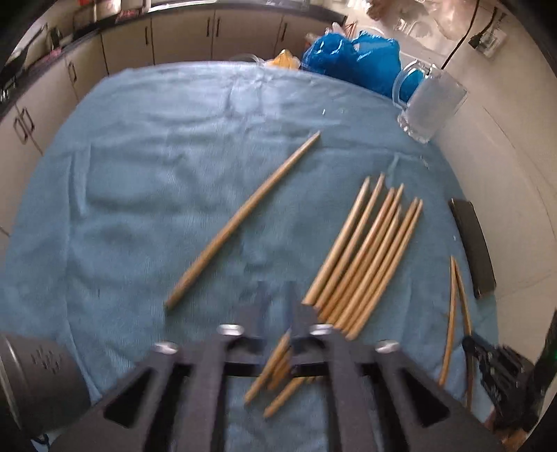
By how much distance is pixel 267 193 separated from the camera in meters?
0.186

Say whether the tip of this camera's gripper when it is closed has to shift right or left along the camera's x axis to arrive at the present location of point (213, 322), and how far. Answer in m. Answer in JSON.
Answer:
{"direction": "left", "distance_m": 0.043}

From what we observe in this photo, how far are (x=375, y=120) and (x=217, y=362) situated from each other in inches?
14.93

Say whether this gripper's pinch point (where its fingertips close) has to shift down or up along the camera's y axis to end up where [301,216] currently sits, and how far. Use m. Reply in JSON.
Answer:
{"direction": "up", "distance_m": 0.049}

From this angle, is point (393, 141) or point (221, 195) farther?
point (393, 141)

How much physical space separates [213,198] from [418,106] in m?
0.380

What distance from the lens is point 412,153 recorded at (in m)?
0.281

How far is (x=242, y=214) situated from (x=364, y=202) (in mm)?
125

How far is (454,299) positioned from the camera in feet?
0.606

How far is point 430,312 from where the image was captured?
0.560ft

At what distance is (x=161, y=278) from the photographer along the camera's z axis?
13.7 centimetres

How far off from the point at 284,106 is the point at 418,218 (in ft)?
0.734

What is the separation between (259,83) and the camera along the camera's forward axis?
0.268 metres

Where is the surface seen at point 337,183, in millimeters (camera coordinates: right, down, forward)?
(62, -50, 209)

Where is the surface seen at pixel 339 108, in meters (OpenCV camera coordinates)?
(0.098, -0.192, 0.282)

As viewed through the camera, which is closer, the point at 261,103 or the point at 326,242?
the point at 326,242

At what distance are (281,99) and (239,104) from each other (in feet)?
0.207

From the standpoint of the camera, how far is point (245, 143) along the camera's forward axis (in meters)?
0.206

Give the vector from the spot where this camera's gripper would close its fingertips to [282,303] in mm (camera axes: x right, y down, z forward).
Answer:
(4, 16, 19)

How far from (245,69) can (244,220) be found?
0.971 feet

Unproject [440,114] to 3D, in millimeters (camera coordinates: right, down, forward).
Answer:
(298, -215, 256)

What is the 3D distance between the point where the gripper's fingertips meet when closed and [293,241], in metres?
0.052

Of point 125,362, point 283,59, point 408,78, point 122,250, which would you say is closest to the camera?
point 125,362

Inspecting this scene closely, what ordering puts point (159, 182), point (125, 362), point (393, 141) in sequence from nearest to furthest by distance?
1. point (125, 362)
2. point (159, 182)
3. point (393, 141)

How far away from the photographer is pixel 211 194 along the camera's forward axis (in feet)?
0.570

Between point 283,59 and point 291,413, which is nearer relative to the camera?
point 291,413

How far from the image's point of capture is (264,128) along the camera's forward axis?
0.731 feet
